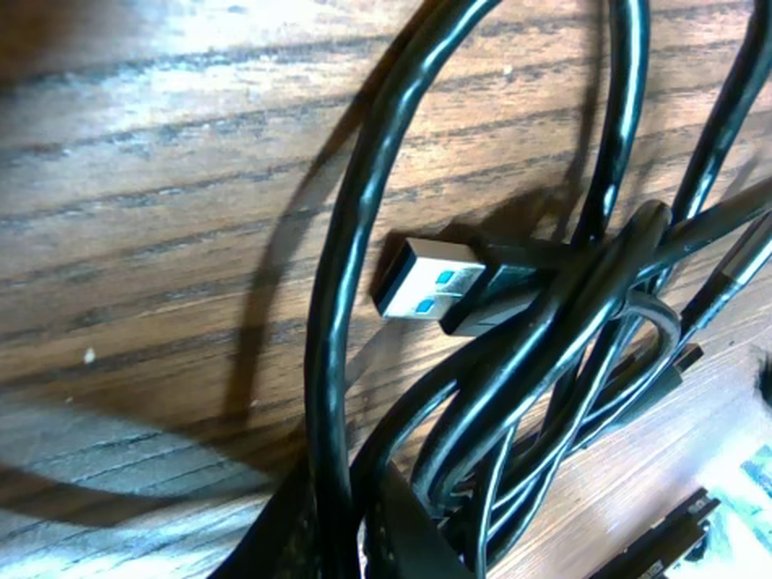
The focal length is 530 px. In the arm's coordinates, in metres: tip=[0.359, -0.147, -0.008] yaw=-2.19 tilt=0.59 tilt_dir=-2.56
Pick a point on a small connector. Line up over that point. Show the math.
Small connector: at (434, 270)
Spot straight below the gripper: (329, 462)
Error right in the image ≈ 0.015 m
Error up in the image ≈ 0.041 m
Image right, in the arm's axes = (cos(yaw), sin(yaw)) = (cos(-2.19), sin(-2.19)) = (-0.580, -0.814)
Image up, in the arm's axes = (-sin(yaw), cos(yaw)) = (0.814, -0.580)
Move = error right × image right + error up × image up = 0.015 × (-0.580, -0.814) + 0.041 × (0.814, -0.580) = (0.025, -0.036) m
Goal = tip + move = (0.359, -0.147) + (0.025, -0.036) = (0.384, -0.183) m
Length of the move = √(0.025² + (-0.036)²) = 0.044 m
Lined up before moving (within 0.02 m)? 0.044 ≥ 0.02, so no
